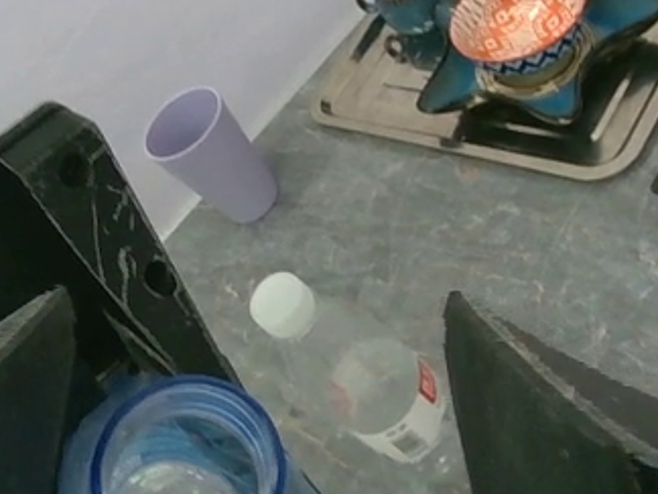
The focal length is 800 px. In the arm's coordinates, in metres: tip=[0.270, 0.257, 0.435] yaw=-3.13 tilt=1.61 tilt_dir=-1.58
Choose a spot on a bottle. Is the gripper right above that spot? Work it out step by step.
Bottle: at (362, 381)
Spot straight below the gripper: below the picture
Offset right in the picture ≈ -0.091 m
Offset up in the picture ≈ 0.150 m
Picture right, in the arm's axes = (cos(yaw), sin(yaw)) = (cos(-3.13), sin(-3.13)) = (-1.000, -0.012)
Picture up, in the arm's axes = (-sin(yaw), cos(yaw)) = (0.012, -1.000)
Move = offset right × picture right + offset up × picture up = -0.091 × (-1.000, -0.012) + 0.150 × (0.012, -1.000) = (0.093, -0.149) m
Goal = tip + move = (0.270, 0.257) + (0.093, -0.149) = (0.363, 0.108) m
Distance to move = √(0.093² + (-0.149)²) = 0.176 m
Lined up (within 0.02 m)? 0.176 ≥ 0.02, so no
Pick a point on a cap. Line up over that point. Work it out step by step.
Cap: at (281, 305)
Spot straight below the gripper: below the picture
Offset right in the picture ≈ -0.100 m
Offset up in the picture ≈ 0.156 m
Picture right, in the arm's axes = (cos(yaw), sin(yaw)) = (cos(-3.13), sin(-3.13)) = (-1.000, -0.012)
Picture up, in the arm's axes = (-sin(yaw), cos(yaw)) = (0.012, -1.000)
Move = offset right × picture right + offset up × picture up = -0.100 × (-1.000, -0.012) + 0.156 × (0.012, -1.000) = (0.102, -0.155) m
Goal = tip + move = (0.270, 0.257) + (0.102, -0.155) = (0.372, 0.102) m
Distance to move = √(0.102² + (-0.155)²) = 0.186 m
Lined up before the move (within 0.02 m)? 0.186 ≥ 0.02, so no
